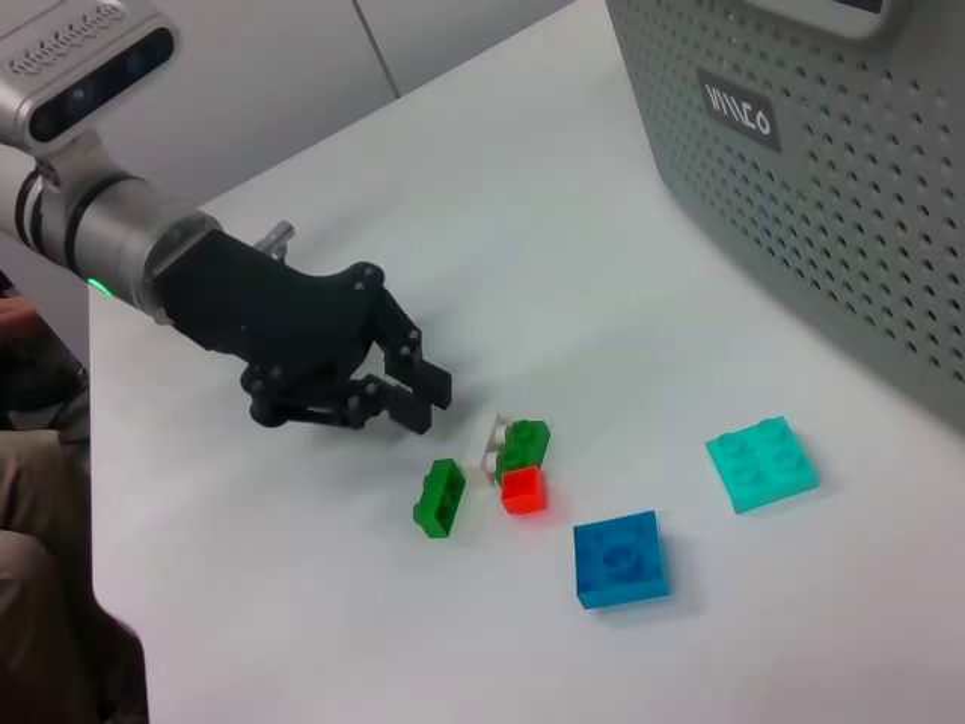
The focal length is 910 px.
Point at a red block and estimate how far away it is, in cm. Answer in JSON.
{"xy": [523, 490], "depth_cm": 37.7}
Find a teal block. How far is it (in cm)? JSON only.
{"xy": [762, 463], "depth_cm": 34.6}
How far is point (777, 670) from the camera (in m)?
0.296
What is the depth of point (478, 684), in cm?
33.2
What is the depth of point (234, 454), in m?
0.491
